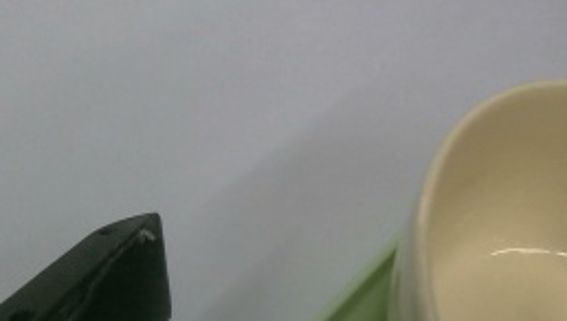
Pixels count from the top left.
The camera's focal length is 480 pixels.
How far off is the bowl seen at 546,269 from whoever took this picture in meters?

~0.152 m

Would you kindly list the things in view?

Cream cup or bowl, green object, dark gripper tip, pale surface

The spot at pixel 368,36 is how far from the bowl seen at 546,269 in meters?

~0.120 m

Which is at a greater distance from the camera, the spot at pixel 315,209 or the spot at pixel 368,36?

The spot at pixel 368,36

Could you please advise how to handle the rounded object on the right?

Grip it gently by its rim and keep it upright, as it may be breakable.

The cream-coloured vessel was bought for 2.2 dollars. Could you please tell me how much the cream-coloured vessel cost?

The cream-coloured vessel cost 2.2 dollars.

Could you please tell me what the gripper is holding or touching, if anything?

Nothing that can be seen

